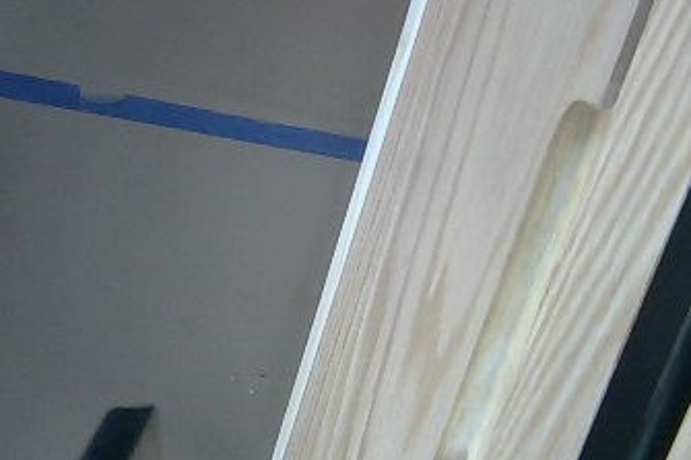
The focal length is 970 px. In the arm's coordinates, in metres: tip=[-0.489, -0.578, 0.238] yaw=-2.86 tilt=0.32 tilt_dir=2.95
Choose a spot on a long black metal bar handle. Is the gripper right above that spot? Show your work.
Long black metal bar handle: at (636, 388)
Going straight down, the gripper lands at: (249, 96)
Offset right in the picture ≈ 0.025 m
Offset up in the picture ≈ 0.014 m (measured in the arm's xy plane; from this camera angle, the point appears below the landing spot)
Picture right, in the arm's axes = (cos(yaw), sin(yaw)) = (cos(-2.86), sin(-2.86)) = (-0.961, -0.278)
Picture up, in the arm's axes = (-sin(yaw), cos(yaw)) = (0.278, -0.961)
Move = offset right × picture right + offset up × picture up = 0.025 × (-0.961, -0.278) + 0.014 × (0.278, -0.961) = (-0.020, -0.020) m
Target = tip + move = (-0.489, -0.578) + (-0.020, -0.020) = (-0.509, -0.598) m
Distance to move = √((-0.020)² + (-0.020)²) = 0.028 m
Lined up (within 0.02 m)? 0.028 ≥ 0.02, so no
